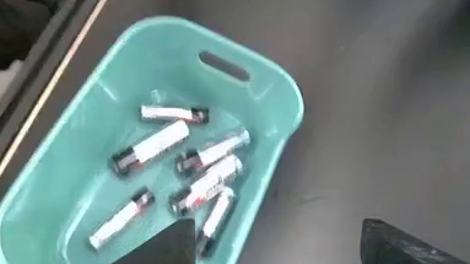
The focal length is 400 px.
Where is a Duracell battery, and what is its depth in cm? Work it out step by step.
Location: (145, 150)
Opposite edges: (114, 168), (188, 127)
Size in the image = √((188 - 114)² + (168 - 127)²) = 85 px
Actual size ≈ 5.2 cm
Depth = focal length · actual size / size in the image = 400 · 5.2 / 85 = 24.5 cm
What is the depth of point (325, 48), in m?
0.31
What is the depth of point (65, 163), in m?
0.19
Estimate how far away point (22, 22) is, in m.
0.61
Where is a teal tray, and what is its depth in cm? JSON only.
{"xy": [173, 64], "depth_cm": 26.4}
